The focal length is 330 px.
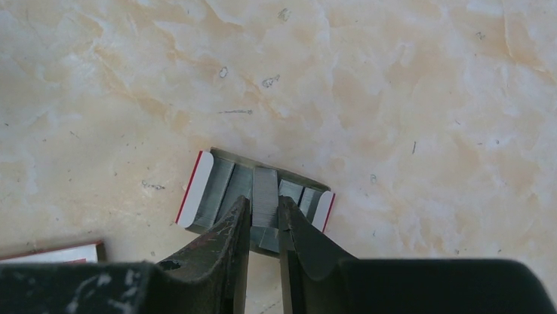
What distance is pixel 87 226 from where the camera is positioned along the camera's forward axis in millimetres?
158

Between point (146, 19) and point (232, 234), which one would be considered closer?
point (232, 234)

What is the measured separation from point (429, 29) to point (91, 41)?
0.188 metres

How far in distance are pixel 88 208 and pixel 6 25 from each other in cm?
9.8

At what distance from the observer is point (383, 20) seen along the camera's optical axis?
7.46 inches

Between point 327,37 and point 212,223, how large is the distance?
0.118 meters

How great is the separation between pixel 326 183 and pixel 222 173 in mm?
58

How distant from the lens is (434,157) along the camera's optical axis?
7.55 inches

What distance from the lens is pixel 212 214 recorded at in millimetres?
158

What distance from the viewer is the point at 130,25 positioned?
6.51 inches

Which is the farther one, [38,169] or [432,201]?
[432,201]

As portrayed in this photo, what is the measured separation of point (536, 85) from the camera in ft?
0.676

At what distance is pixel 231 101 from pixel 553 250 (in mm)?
218

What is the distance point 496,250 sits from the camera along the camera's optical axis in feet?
0.645

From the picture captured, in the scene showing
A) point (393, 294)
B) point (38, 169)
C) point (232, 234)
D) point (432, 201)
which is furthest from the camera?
point (432, 201)

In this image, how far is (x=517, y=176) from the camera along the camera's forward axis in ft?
0.660

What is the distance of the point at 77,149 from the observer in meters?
0.159

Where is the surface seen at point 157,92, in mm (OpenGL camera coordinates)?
(-62, 33, -166)

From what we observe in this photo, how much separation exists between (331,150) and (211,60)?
0.081 meters

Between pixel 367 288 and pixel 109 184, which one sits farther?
pixel 109 184

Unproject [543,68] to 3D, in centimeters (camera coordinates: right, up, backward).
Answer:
(16.8, 5.7, -20.7)

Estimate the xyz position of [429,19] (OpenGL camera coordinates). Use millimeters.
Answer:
(90, 82, -195)

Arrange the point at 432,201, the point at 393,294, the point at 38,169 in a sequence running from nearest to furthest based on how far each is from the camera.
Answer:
the point at 393,294 < the point at 38,169 < the point at 432,201
